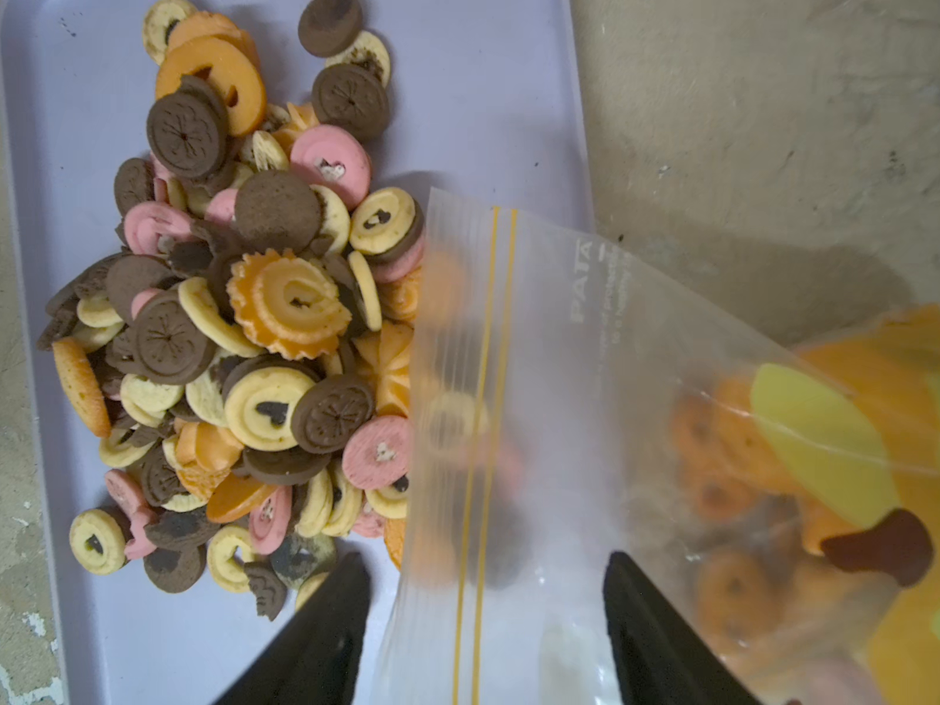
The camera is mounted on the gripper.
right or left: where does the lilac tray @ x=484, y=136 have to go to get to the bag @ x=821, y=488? right
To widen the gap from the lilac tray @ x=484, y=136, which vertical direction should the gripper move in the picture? down
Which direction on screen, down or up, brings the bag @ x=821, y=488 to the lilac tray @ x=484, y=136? up
